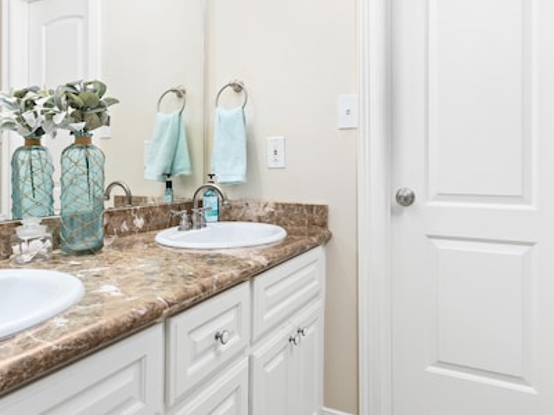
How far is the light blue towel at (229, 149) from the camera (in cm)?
176.7
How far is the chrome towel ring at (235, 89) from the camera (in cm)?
183.3
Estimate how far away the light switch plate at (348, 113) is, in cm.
160.8
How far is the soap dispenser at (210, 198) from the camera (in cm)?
177.8
